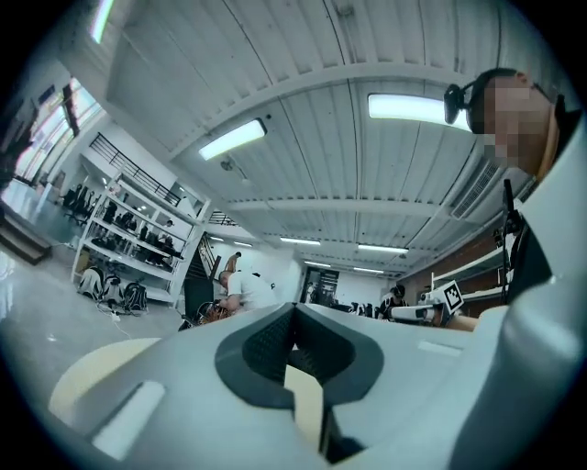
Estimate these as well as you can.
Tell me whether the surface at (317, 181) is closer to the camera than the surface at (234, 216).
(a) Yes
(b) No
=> (a) Yes
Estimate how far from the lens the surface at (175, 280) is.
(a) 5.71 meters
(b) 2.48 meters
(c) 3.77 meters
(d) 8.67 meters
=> (b) 2.48 meters
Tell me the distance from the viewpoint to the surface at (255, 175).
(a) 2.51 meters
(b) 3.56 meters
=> (a) 2.51 meters
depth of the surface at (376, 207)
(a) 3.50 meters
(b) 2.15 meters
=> (b) 2.15 meters
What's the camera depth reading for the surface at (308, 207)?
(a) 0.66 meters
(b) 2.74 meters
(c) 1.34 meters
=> (b) 2.74 meters
